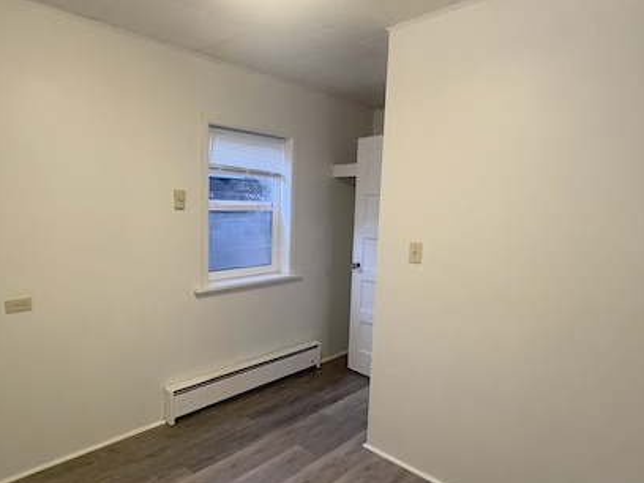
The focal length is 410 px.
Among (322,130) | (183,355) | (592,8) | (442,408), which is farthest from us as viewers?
(322,130)

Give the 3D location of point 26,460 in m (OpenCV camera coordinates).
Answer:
(-1.58, 1.16, 1.98)

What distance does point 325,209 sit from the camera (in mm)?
3757

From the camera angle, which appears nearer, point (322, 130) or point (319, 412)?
point (319, 412)

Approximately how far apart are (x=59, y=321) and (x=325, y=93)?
269 centimetres

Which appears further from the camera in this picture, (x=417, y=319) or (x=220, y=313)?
(x=220, y=313)

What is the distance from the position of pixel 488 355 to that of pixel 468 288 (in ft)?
1.11

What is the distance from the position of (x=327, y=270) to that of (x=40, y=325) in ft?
7.89

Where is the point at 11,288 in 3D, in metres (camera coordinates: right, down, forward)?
(-1.56, 0.23, 1.89)

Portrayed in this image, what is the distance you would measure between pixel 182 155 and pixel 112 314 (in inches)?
42.7

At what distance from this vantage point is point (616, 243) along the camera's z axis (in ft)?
5.83

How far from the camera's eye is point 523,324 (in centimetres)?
201

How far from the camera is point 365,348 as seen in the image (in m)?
3.61

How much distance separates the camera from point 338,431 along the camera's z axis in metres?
2.69

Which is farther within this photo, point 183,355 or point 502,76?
point 183,355

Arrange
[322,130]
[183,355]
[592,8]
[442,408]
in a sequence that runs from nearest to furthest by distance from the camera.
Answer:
[592,8] < [442,408] < [183,355] < [322,130]

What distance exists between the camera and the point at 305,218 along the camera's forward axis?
3559 millimetres

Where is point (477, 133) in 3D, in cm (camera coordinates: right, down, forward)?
(72, -51, 211)

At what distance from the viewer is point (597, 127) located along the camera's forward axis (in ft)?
5.93

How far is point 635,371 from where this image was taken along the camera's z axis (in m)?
1.75

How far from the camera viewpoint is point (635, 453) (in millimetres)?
1763

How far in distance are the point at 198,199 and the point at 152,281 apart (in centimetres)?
62

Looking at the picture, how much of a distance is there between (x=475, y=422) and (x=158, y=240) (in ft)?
6.72
